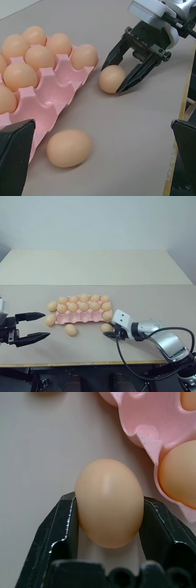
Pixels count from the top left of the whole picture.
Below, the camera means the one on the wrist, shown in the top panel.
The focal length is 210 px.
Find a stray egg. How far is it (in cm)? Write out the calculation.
Location: (69, 147)
Endpoints: (47, 155), (91, 140)
Apparent span = sqrt((91 - 47)^2 + (155 - 140)^2) = 46 px
Real span: about 4.7 cm
Depth = focal length * real span / apparent span = 210 * 4.7 / 46 = 21.5 cm
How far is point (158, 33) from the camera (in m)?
0.289
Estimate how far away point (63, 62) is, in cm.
28.0
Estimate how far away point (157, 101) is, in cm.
29.9
